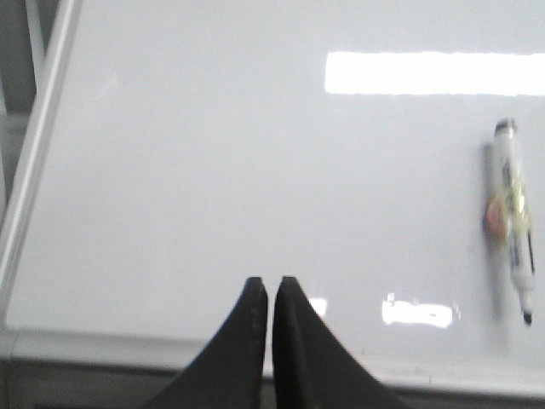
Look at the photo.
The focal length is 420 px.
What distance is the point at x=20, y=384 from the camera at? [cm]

32.8 cm.

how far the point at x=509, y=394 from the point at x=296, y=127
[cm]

23.7 cm.

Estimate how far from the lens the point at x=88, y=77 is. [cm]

34.6 cm.

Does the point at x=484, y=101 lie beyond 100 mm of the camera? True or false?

True.

